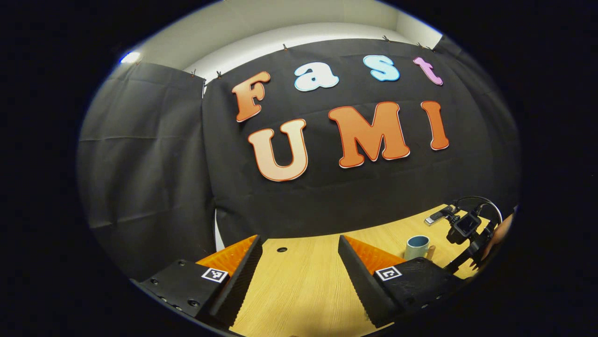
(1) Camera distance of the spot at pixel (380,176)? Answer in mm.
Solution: about 618 mm
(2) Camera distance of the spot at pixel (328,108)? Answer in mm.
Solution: about 672 mm
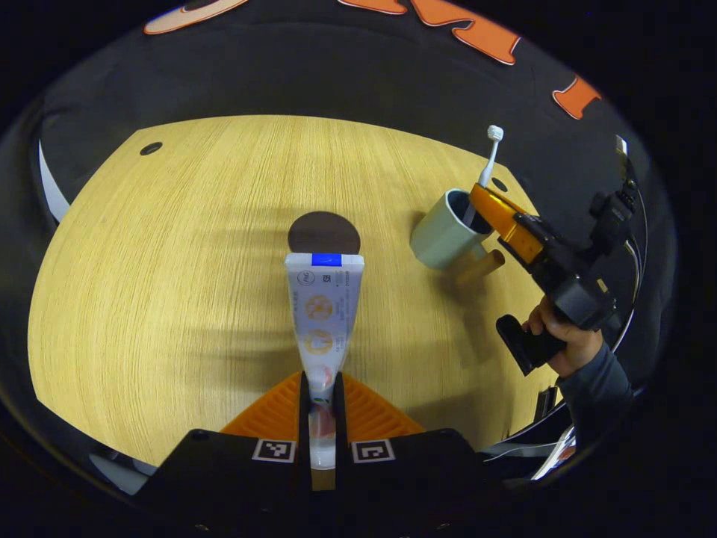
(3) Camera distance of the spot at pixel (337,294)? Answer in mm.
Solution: about 111 mm
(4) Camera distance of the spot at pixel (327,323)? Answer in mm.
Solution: about 111 mm
